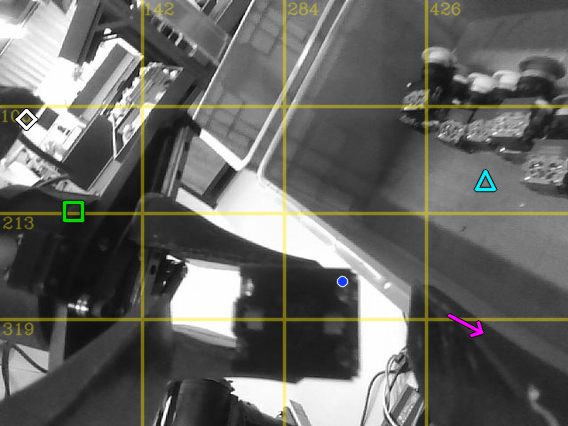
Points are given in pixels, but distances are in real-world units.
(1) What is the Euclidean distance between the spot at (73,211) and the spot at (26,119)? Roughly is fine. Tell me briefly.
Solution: 38mm
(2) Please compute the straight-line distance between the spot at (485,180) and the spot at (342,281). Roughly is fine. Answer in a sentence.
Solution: I get 383mm.
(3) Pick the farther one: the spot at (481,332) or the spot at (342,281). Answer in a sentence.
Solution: The spot at (342,281) is the farther one.
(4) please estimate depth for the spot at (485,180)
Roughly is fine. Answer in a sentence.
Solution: I'd estimate 449mm.
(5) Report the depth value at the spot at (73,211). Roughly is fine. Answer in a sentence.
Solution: The depth is 173mm.
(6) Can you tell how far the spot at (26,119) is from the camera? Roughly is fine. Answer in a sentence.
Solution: The camera is 163mm from the spot at (26,119).
